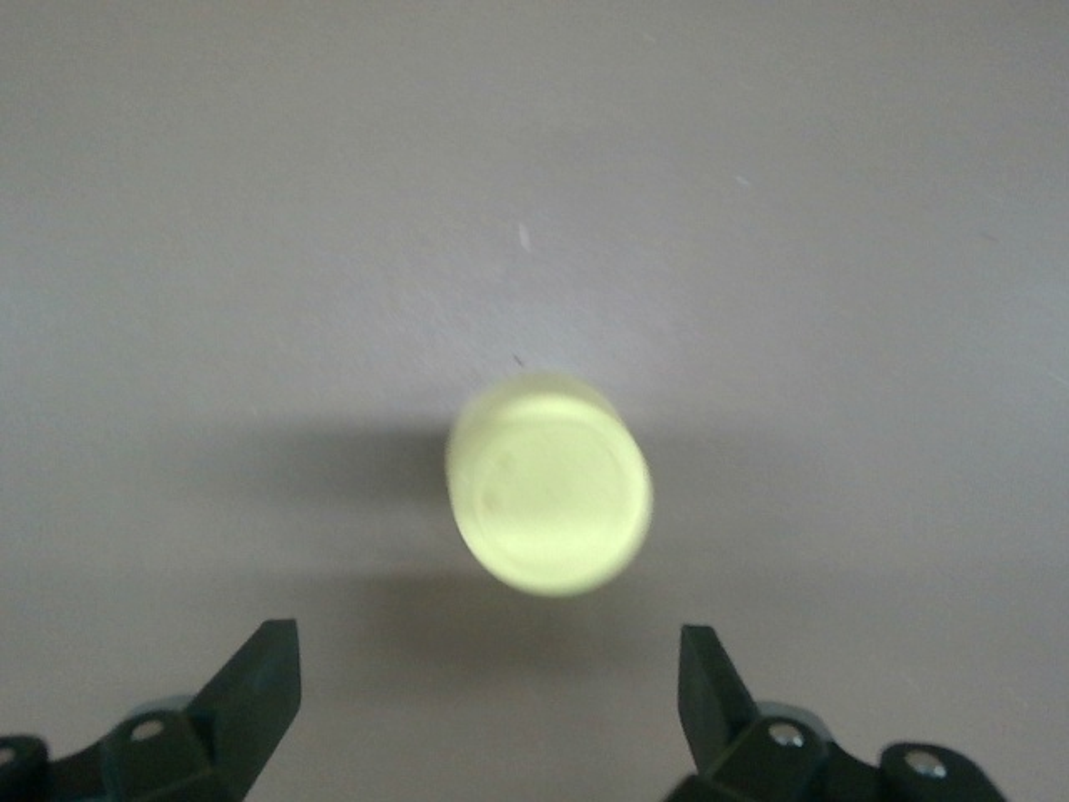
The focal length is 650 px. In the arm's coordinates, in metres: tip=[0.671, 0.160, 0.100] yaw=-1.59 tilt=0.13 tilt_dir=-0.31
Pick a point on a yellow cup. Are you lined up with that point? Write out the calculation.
Yellow cup: pixel (547, 475)
Going straight down, the gripper lands at: (501, 551)
Error right in the picture ≈ 0.015 m
Error up in the picture ≈ 0.039 m
Picture right, in the arm's axes = (cos(yaw), sin(yaw)) = (cos(-1.59), sin(-1.59)) = (-0.019, -1.000)
Picture up, in the arm's axes = (-sin(yaw), cos(yaw)) = (1.000, -0.019)
Move = error right × picture right + error up × picture up = 0.015 × (-0.019, -1.000) + 0.039 × (1.000, -0.019) = (0.039, -0.016) m
New position = tip + move = (0.671, 0.160) + (0.039, -0.016) = (0.710, 0.144) m
Distance to move = √(0.039² + (-0.016)²) = 0.042 m
Lined up (within 0.02 m)? 0.042 ≥ 0.02, so no
